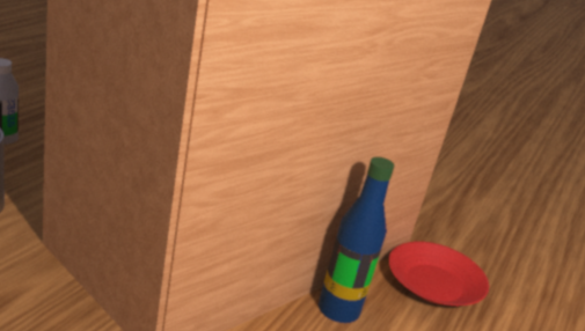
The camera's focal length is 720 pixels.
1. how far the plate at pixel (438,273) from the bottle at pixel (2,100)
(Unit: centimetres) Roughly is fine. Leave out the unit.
72
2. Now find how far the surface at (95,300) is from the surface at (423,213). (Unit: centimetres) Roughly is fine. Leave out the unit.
60
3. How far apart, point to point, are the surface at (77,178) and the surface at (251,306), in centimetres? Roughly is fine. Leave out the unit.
26
